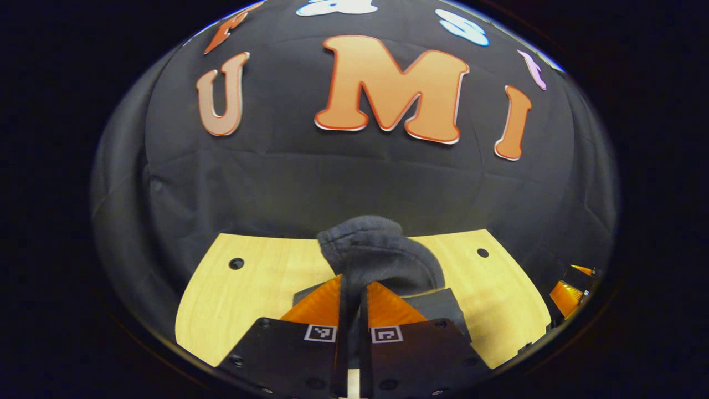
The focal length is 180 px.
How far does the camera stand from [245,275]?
1.350ft

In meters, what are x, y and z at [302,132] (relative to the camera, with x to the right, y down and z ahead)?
(-0.124, -0.192, 0.390)

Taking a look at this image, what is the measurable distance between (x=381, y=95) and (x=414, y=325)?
0.444m

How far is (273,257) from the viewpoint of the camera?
0.498 metres

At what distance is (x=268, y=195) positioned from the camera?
0.490 meters

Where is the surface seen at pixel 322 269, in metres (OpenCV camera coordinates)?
(-0.092, 0.223, 0.477)

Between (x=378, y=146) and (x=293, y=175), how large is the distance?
0.791 ft

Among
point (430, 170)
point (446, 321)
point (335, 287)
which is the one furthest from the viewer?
point (430, 170)

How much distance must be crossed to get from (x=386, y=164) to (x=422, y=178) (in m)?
0.115

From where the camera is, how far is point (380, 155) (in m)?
0.444

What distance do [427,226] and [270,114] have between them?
637 mm

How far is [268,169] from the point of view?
440 mm

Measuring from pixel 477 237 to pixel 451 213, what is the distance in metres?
0.222

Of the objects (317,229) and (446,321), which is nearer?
(446,321)

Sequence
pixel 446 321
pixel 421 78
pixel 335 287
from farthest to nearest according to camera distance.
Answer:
pixel 421 78 > pixel 335 287 > pixel 446 321

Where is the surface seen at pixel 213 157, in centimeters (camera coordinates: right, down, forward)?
(-41.1, -14.8, 38.4)

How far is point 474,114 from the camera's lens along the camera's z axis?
13.28 inches

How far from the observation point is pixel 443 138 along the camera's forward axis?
402 mm

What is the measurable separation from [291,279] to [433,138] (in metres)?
0.579

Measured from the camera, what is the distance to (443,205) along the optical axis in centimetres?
54.3

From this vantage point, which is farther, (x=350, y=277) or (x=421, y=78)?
(x=421, y=78)

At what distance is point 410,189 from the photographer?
498 mm

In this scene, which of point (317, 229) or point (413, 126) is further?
point (317, 229)
